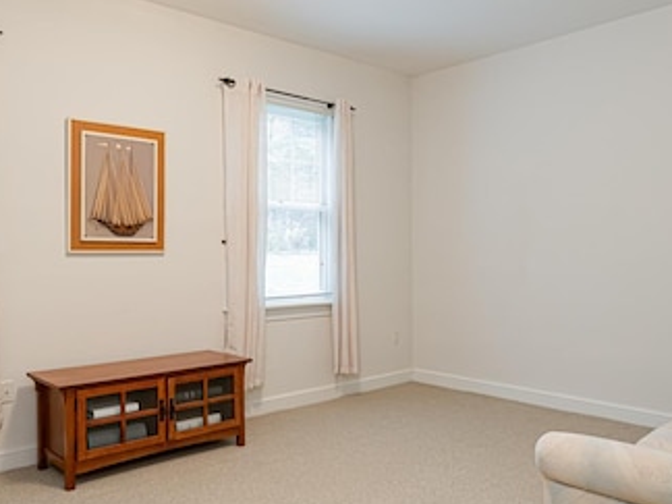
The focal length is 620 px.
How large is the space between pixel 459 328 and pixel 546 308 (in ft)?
2.70

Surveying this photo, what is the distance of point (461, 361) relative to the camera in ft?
17.4

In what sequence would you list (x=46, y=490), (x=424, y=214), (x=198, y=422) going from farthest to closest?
(x=424, y=214), (x=198, y=422), (x=46, y=490)

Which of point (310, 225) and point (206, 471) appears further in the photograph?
point (310, 225)

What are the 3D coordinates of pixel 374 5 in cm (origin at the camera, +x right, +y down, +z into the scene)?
(24, -157, 406)

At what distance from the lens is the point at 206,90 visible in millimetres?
4245

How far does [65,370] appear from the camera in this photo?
3446 millimetres

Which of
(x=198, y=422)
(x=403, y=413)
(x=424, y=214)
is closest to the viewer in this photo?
(x=198, y=422)

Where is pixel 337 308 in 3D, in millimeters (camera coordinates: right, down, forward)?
(4, 451, 4909)

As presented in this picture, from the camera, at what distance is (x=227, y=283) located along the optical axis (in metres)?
4.30

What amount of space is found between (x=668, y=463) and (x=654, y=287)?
9.46 ft

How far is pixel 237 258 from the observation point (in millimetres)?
4324

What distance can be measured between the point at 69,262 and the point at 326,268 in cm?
208

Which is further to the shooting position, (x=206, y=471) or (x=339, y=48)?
(x=339, y=48)

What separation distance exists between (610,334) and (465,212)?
1526 millimetres

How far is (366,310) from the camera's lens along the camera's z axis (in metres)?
5.29

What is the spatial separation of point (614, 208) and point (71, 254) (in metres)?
3.59

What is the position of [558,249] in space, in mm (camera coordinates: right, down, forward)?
(1653, -7, 4673)

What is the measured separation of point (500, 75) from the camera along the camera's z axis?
504 centimetres

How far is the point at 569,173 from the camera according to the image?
462 centimetres

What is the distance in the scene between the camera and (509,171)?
4980 millimetres

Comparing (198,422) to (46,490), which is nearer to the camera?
(46,490)

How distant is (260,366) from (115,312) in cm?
112
